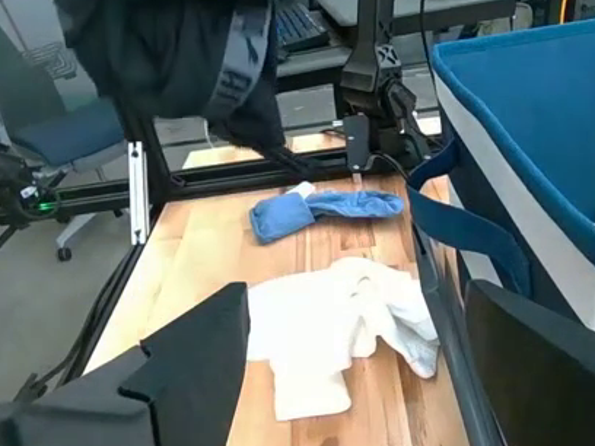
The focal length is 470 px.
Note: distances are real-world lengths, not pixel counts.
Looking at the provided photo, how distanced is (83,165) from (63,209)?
6.437ft

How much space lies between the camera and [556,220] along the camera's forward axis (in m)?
0.164

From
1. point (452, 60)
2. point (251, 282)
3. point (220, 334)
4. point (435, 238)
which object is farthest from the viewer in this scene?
point (251, 282)

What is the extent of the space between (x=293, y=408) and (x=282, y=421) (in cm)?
1.5

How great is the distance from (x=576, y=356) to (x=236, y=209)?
2.307ft

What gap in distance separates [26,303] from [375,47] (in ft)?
7.748

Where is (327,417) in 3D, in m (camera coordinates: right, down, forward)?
(0.026, 0.166, 0.403)

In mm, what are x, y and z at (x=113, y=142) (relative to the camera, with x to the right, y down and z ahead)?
(-1018, -449, 2658)

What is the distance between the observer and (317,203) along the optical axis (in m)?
0.666

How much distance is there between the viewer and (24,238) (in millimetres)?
2993

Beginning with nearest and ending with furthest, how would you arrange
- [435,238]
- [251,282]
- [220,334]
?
[220,334] < [435,238] < [251,282]

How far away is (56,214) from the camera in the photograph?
856mm

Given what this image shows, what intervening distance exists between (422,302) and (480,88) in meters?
0.198

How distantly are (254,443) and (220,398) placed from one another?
0.346m

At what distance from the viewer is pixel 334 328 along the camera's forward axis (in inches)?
17.23

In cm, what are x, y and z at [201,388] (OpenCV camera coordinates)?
(-1.5, 2.5, 7.4)

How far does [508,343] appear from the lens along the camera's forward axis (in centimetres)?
8.4

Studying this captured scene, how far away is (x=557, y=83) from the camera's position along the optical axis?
1.214ft

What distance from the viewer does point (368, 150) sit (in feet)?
2.359

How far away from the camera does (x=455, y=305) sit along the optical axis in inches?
11.34

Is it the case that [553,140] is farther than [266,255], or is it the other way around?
[266,255]

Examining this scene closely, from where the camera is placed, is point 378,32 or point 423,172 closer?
point 423,172

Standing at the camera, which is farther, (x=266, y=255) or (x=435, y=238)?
(x=266, y=255)
